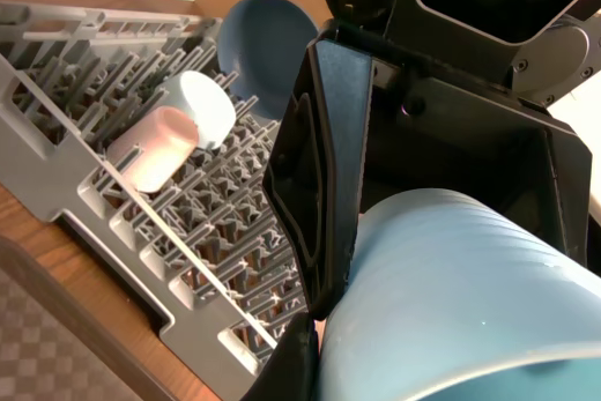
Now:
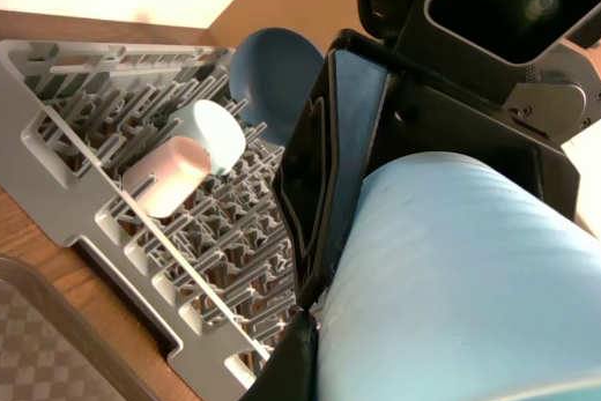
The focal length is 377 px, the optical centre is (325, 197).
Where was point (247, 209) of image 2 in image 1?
[240, 185]
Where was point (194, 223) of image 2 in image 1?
[184, 198]
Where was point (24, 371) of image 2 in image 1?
[9, 348]
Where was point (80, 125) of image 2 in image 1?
[60, 96]
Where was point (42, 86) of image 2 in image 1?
[16, 54]
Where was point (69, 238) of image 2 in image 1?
[52, 213]
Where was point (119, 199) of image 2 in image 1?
[104, 172]
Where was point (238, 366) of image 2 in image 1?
[232, 341]
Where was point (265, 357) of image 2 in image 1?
[260, 333]
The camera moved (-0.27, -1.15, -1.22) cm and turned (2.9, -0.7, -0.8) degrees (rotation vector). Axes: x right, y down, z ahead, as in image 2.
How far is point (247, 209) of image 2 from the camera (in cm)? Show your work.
In image 1: (240, 185)
Lens distortion: small
With the camera's turn undone = (240, 185) rotated by (-2.9, 0.7, 0.8) degrees = (245, 203)
Shift in y = 203 − 209 = -6 px, too small to triangulate
Estimated depth ≈ 63.0 cm
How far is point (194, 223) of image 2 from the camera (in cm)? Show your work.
In image 1: (184, 198)
Lens distortion: small
With the camera's turn undone = (184, 198) rotated by (-2.9, 0.7, 0.8) degrees = (189, 215)
Shift in y = 215 − 223 = -8 px, too small to triangulate
Estimated depth ≈ 51.5 cm
